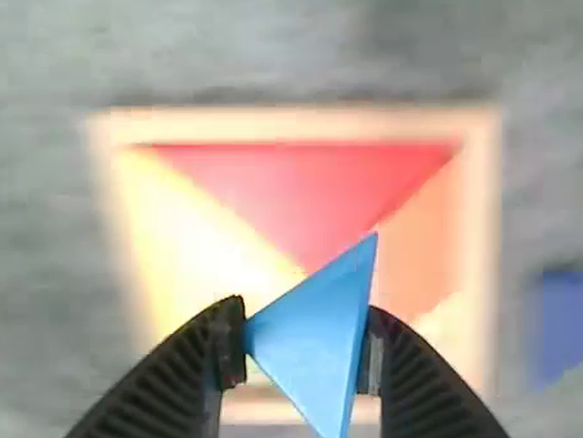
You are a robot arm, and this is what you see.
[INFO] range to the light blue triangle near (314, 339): 11.8 cm
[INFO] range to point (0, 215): 20.7 cm
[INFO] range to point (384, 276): 19.3 cm
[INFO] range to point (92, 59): 18.2 cm
